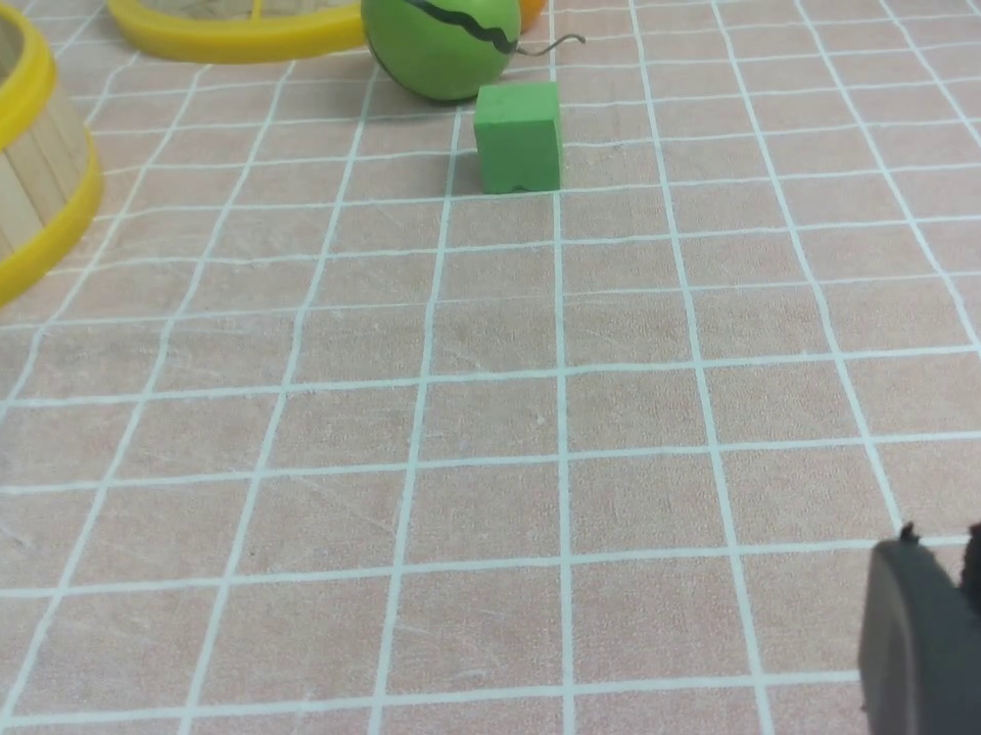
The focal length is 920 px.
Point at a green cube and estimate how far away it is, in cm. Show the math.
Location: (518, 108)
Endpoints: (515, 83), (520, 190)
Size in pixels = √((520 - 515)² + (190 - 83)²) = 107 px
Physical size ≈ 4.7 cm
Distance = focal length · physical size / size in pixels = 920 · 4.7 / 107 = 40.4 cm
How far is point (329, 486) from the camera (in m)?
0.303
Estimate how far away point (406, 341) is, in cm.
35.4
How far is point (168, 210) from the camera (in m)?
0.425
